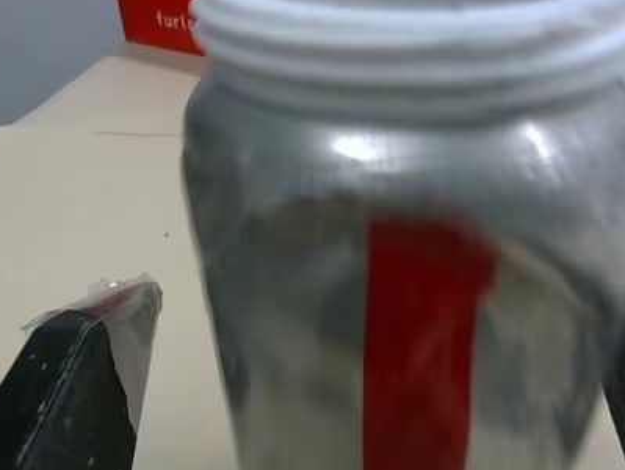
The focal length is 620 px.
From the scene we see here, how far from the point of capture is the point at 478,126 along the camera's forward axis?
60 millimetres

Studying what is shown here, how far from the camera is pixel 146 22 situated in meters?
0.441

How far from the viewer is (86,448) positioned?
0.068m

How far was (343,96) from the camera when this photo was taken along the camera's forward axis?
5.7cm

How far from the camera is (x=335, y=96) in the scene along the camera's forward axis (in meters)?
0.058

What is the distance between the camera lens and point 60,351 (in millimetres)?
69
